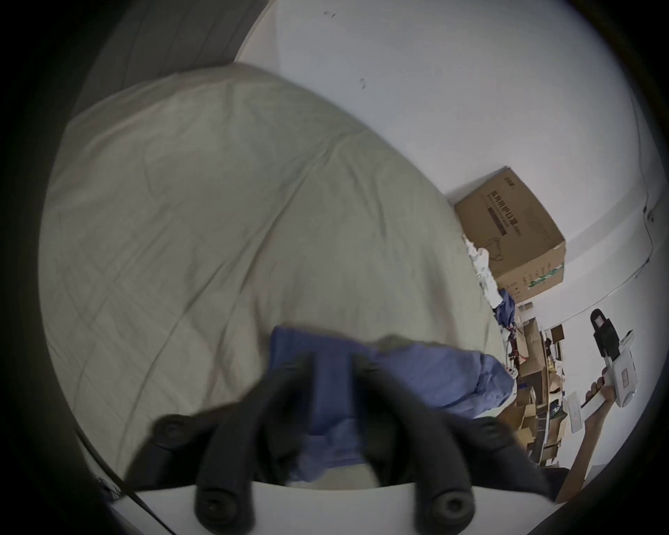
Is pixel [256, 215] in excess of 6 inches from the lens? Yes.
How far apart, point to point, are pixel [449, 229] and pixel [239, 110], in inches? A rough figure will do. roughly 32 inches
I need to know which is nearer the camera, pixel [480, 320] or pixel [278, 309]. Pixel [278, 309] is nearer.
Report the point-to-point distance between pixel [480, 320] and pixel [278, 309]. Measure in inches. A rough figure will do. Roughly 26 inches in a straight line.
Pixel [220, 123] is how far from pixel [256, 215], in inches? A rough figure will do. About 9 inches.
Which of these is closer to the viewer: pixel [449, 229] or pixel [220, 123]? The closer one is pixel [220, 123].
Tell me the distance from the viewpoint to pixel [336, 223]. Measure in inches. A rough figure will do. Depth: 11 inches.
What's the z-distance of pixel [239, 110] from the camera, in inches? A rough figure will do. It's roughly 11 inches from the lens.
